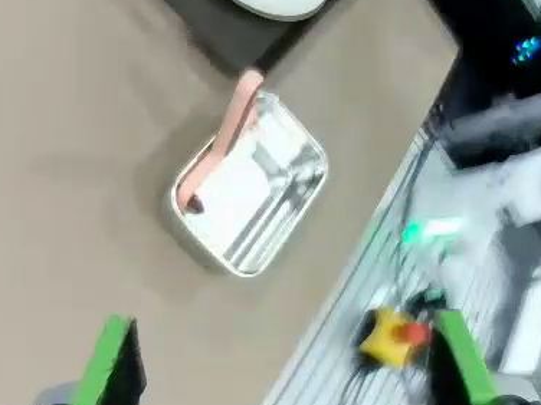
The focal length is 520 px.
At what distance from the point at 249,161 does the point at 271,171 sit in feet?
0.099

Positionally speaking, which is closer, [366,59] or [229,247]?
[229,247]

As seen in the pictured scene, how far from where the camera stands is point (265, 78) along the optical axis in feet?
2.081

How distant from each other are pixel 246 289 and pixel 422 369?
533 mm

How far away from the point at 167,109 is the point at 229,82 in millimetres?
92

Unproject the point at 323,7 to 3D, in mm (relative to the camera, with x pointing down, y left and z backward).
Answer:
(-279, -75, -711)

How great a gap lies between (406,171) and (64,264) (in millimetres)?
721

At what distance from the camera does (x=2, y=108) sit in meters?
0.436

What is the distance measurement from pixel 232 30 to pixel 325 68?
0.509 feet

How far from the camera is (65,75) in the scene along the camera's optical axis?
48.0cm

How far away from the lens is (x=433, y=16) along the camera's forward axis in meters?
0.911

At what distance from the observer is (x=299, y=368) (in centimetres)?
77.3

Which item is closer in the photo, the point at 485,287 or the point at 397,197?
the point at 397,197

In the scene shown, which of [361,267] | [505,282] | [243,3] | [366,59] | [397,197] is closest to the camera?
[243,3]

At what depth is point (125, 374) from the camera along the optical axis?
12.6cm

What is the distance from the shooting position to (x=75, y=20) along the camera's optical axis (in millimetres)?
494

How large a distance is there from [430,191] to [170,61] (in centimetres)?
61.3

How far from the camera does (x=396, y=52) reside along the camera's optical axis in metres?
0.813

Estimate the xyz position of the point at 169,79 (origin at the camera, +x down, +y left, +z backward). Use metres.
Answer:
(-0.134, 0.111, -0.552)

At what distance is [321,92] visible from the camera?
0.689 meters

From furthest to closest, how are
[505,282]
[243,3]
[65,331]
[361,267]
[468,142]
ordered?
[468,142]
[505,282]
[361,267]
[243,3]
[65,331]

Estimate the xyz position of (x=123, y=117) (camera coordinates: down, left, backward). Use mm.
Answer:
(-86, 150, -512)

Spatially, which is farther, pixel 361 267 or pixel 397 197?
pixel 397 197
